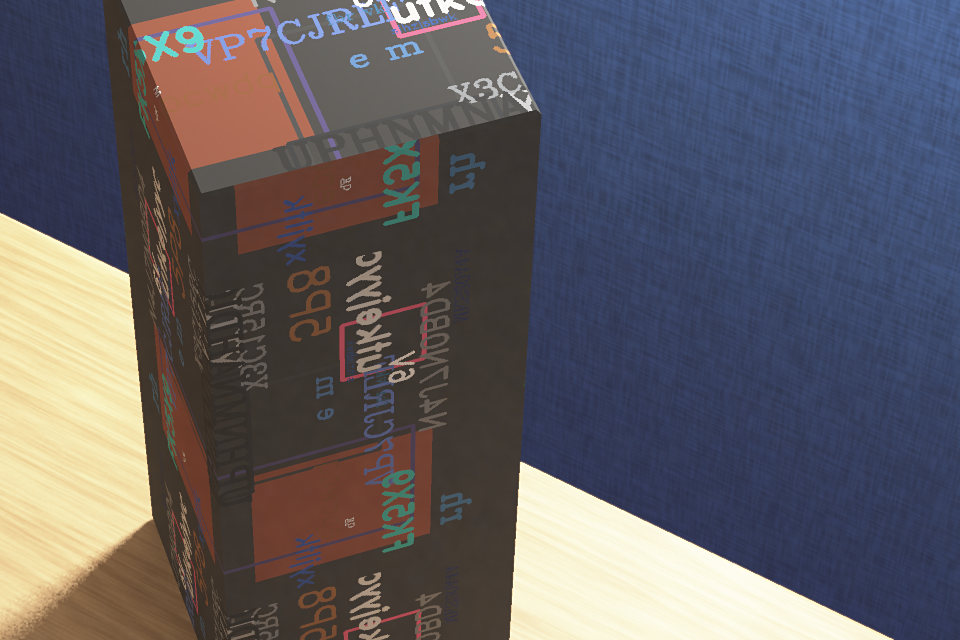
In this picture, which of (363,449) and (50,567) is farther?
(50,567)

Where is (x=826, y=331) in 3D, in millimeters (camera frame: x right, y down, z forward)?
(142, 5, 1241)

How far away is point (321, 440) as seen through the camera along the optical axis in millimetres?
662

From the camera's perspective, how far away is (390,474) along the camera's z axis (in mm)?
681

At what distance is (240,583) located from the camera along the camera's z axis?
2.270 feet

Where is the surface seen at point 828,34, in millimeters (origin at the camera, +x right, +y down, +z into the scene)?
(129, -106, 1124)

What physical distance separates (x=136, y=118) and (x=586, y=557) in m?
0.202

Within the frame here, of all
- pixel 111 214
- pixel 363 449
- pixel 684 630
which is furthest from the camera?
pixel 111 214

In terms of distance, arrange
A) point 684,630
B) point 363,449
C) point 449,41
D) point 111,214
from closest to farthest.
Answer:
point 449,41 < point 363,449 < point 684,630 < point 111,214

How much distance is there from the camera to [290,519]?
68.0cm

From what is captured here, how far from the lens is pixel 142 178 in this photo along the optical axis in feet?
2.139

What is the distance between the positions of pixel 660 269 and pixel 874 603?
0.645ft

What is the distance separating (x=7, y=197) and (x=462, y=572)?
82.1cm

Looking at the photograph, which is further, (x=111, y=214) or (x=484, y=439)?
(x=111, y=214)

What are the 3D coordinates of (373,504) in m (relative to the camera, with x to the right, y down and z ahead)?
(-0.024, 0.042, 0.687)

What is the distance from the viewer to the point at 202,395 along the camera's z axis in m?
0.649

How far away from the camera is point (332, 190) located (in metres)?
0.602

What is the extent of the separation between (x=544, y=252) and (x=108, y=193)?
0.835ft

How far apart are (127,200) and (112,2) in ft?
0.214

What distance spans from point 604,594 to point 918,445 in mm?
510

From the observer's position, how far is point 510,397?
0.675 metres

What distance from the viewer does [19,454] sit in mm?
796

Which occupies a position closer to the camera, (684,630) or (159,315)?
(159,315)
